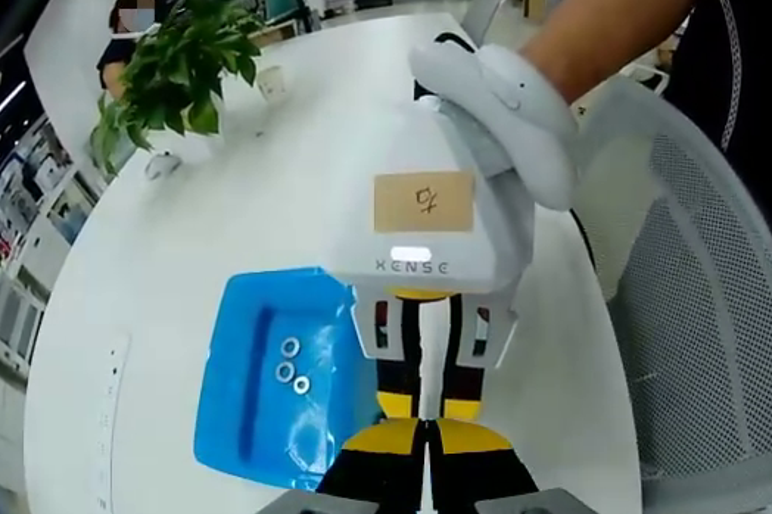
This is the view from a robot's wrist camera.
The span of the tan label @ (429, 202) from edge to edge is 1.5 centimeters.
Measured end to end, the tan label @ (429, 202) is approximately 2.5 centimeters.
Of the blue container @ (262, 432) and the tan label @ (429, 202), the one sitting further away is the blue container.
